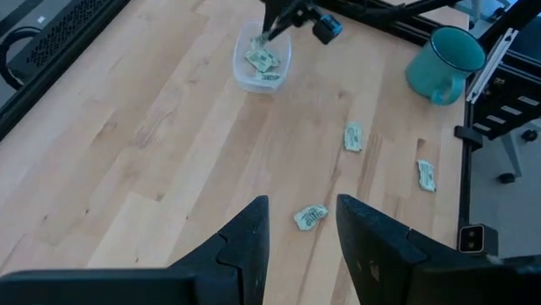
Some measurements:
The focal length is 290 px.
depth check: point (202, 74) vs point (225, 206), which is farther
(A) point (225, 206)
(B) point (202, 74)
B
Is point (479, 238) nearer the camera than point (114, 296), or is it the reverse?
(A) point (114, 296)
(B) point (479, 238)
A
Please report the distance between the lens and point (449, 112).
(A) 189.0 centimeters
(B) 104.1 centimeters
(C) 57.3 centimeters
C
